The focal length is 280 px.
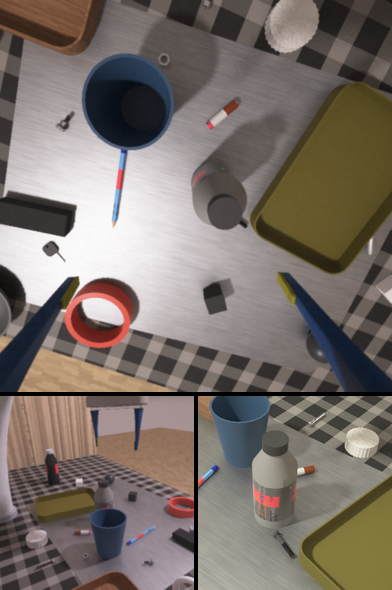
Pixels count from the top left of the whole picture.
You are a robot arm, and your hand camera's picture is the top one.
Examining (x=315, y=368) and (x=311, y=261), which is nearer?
(x=311, y=261)

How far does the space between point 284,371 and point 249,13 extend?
1.700ft

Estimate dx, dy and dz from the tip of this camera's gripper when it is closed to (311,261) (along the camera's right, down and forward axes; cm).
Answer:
(16.8, 4.6, 23.7)

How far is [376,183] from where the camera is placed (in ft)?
1.224

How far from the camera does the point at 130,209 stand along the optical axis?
1.222 ft

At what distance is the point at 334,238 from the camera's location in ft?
1.284

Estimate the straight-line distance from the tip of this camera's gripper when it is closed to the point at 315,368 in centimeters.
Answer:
43.2

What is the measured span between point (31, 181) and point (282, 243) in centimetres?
35.0

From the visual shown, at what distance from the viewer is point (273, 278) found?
16.05 inches

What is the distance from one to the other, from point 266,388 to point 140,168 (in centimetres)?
41.4

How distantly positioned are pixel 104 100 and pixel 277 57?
20.6 centimetres

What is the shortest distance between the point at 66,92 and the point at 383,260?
1.588 feet

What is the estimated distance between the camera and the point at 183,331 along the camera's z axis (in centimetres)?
42.7

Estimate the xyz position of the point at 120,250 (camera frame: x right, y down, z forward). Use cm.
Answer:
(-10.8, 7.7, 38.8)

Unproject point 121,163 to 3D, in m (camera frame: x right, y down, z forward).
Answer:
(-0.096, -0.042, 0.349)

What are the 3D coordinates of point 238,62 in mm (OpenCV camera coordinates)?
(49, -159, 330)

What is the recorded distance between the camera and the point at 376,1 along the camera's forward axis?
0.320 m

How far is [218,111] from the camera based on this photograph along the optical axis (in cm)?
34.4

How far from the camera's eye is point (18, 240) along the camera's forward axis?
1.241ft

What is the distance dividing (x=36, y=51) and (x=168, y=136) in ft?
0.601

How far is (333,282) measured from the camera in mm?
413
